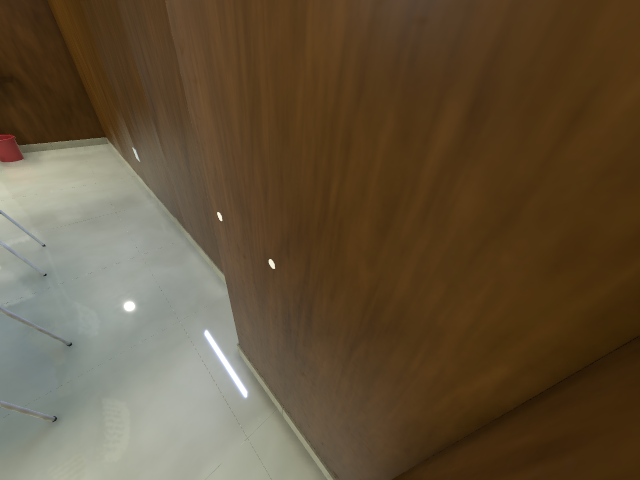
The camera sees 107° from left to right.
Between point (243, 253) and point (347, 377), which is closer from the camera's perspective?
point (347, 377)

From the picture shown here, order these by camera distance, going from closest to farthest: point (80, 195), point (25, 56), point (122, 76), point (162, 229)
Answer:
1. point (122, 76)
2. point (162, 229)
3. point (80, 195)
4. point (25, 56)

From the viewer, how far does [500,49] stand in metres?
0.173

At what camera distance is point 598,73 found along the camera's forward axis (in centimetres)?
14.7

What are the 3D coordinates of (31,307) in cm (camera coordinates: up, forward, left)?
(-42.1, 147.5, 180.1)

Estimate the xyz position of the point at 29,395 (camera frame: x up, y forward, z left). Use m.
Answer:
(-0.743, 1.129, 1.388)

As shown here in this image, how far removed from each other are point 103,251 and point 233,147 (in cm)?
211.0

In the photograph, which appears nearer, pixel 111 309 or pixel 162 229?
pixel 111 309

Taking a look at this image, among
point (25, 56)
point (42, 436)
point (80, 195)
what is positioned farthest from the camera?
point (25, 56)

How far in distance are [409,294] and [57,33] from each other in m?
4.957

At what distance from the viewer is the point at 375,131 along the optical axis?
266 millimetres

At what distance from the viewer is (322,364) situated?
24.16 inches

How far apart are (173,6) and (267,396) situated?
58.24 inches

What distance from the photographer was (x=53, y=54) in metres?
2.951

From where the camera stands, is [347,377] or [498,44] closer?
[498,44]

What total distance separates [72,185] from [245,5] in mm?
3537

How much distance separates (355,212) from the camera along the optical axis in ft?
1.094

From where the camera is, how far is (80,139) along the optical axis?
136.92 inches

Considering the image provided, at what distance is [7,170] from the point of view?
2.762 m

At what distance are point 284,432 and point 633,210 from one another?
138.3 centimetres

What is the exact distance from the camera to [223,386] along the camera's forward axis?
1238 mm

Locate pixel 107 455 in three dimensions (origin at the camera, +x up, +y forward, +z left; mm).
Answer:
(-908, 995, 895)

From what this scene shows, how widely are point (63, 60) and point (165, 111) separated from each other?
3.385 m
